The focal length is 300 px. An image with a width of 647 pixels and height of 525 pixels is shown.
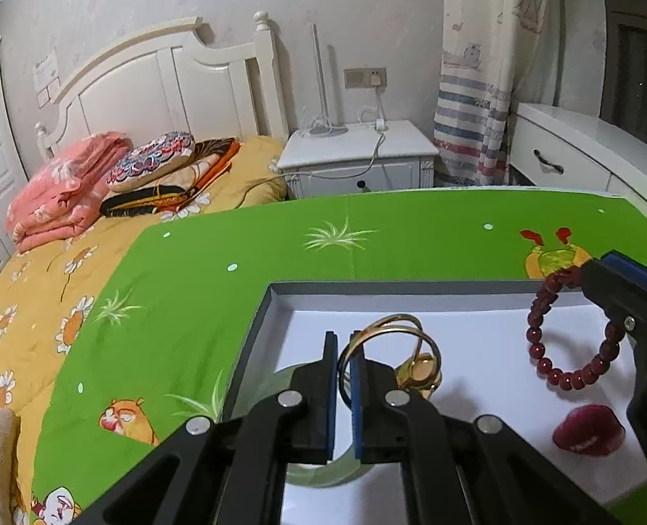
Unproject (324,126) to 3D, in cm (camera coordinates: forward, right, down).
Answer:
(111.8, -0.2, -55.0)

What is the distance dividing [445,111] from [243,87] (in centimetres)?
79.7

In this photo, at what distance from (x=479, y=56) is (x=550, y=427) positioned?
100.2 centimetres

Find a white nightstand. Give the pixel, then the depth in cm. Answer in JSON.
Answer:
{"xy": [360, 154], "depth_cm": 88.9}

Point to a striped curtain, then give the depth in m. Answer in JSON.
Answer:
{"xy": [475, 96], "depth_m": 0.757}

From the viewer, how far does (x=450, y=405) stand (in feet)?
0.510

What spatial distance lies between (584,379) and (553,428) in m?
0.037

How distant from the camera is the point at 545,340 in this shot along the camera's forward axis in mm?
171

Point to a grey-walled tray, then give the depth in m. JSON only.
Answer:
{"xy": [259, 332], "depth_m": 0.196}

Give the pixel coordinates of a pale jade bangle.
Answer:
(326, 476)

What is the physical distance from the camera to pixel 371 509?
118mm

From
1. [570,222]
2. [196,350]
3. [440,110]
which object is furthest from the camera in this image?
[440,110]

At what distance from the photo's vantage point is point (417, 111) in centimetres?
113.2

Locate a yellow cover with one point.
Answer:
(32, 289)

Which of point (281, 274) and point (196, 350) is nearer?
point (196, 350)

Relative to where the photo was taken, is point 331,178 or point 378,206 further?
point 331,178

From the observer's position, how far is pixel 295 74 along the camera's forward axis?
104.5cm

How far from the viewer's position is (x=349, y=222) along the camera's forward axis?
321mm

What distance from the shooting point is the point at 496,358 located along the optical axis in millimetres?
172

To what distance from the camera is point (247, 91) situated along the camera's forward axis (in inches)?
41.71

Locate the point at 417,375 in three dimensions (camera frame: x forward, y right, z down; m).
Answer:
(0.104, 0.036, 0.044)

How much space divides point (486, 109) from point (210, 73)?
3.500ft
